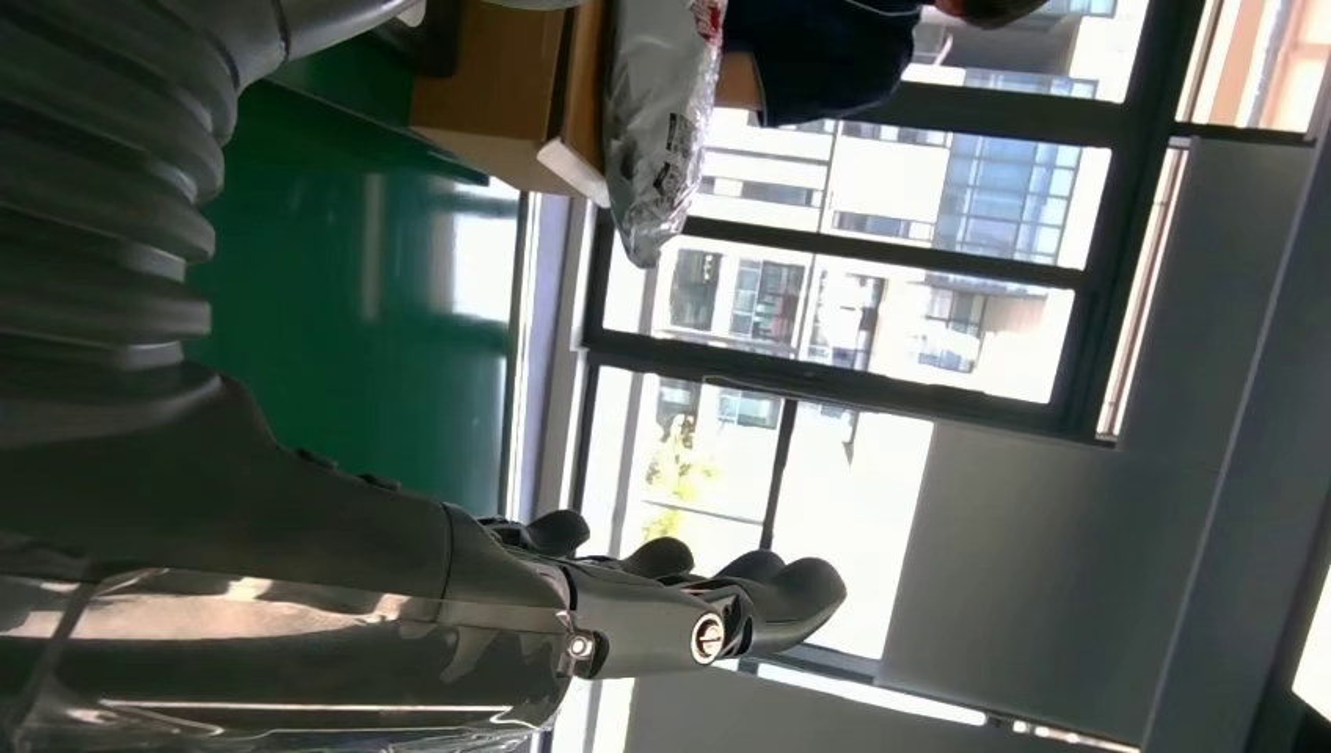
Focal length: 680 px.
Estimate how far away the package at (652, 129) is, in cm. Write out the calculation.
Actual span ≈ 8.2 cm
Edge pixels: (604, 125), (703, 135)
Span in the image = sqrt((703 - 604)^2 + (135 - 125)^2) = 100 px
Depth = focal length * actual span / span in the image = 680 * 8.2 / 100 = 55.8 cm
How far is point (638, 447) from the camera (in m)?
2.72
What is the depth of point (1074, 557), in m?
2.27
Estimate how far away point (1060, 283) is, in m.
2.26
